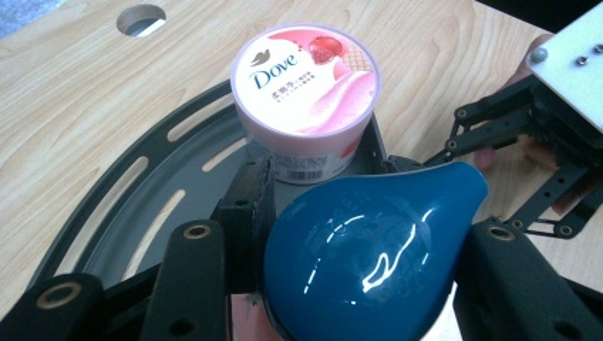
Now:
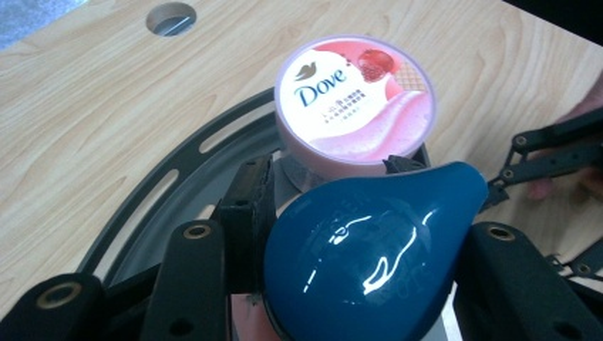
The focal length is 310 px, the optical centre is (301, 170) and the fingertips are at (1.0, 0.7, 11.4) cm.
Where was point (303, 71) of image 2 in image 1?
[258, 58]
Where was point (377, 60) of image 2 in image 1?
[327, 45]
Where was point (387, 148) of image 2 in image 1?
[334, 122]
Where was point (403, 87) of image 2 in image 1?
[350, 68]
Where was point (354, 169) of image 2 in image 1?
[306, 143]
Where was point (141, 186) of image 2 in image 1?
[108, 174]
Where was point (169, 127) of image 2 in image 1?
[141, 120]
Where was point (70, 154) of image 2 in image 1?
[44, 149]
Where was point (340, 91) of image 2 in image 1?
[292, 74]
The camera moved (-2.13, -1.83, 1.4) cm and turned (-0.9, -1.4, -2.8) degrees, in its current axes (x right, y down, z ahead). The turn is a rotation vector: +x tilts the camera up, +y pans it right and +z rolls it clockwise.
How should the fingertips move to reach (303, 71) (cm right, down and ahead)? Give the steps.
Same point in image 1: (258, 58)
Lens distortion: small
Corrected for the turn = (258, 58) rotated by (0.9, 1.4, 2.8) degrees = (271, 51)
Parallax in x = 271 - 303 = -32 px
Pixels from centre = 271 - 301 = -30 px
Depth = (focal length · move right - pixels from centre · move ahead) / parallax = (310 · (-2.13) - (-30) · 1.4) / (-32) = (-660.3 - (-42)) / (-32) = -618.3 / (-32) = 19.3 cm
Right of the camera = (x - centre x) · depth / focal length = (303 - 301) · 19.3 / 310 = 0.1 cm
Down from the camera = (y - centre y) · depth / focal length = (71 - 170) · 19.3 / 310 = -6.2 cm
From the fingertips = (right, down, depth) - fingertips = (0.1, -6.2, 19.3) - (1.0, 0.7, 11.4) = (-0.9, -6.9, 7.9) cm
Would the fingertips close on that exact spot? no
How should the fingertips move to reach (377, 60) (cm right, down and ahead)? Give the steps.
Same point in image 1: (327, 45)
Lens distortion: small
Corrected for the turn = (327, 45) rotated by (0.9, 1.4, 2.8) degrees = (341, 41)
Parallax in x = 341 - 377 = -36 px
Pixels from centre = 341 - 301 = 40 px
Depth = (focal length · move right - pixels from centre · move ahead) / parallax = (310 · (-2.13) - 40 · 1.4) / (-36) = (-660.3 - 56) / (-36) = -716.3 / (-36) = 19.9 cm
Right of the camera = (x - centre x) · depth / focal length = (377 - 301) · 19.9 / 310 = 4.9 cm
Down from the camera = (y - centre y) · depth / focal length = (60 - 170) · 19.9 / 310 = -7.1 cm
From the fingertips = (right, down, depth) - fingertips = (4.9, -7.1, 19.9) - (1.0, 0.7, 11.4) = (3.9, -7.8, 8.5) cm
Would the fingertips close on that exact spot? no
